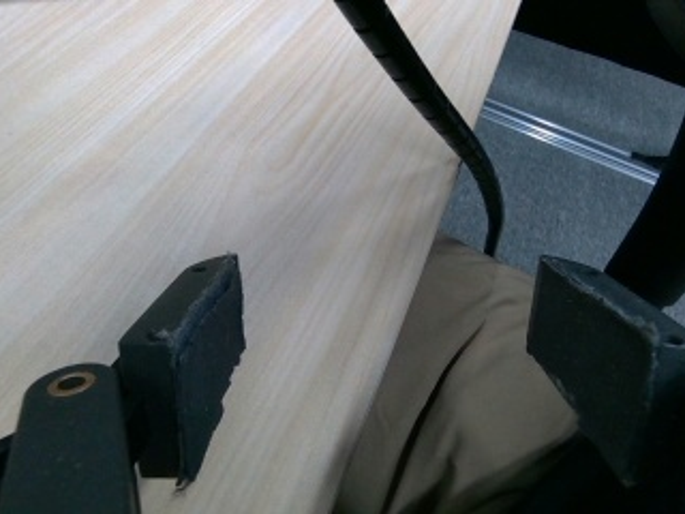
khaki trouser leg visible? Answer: yes
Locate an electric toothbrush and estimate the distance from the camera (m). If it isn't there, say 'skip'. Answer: skip
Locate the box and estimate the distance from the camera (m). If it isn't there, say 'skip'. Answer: skip
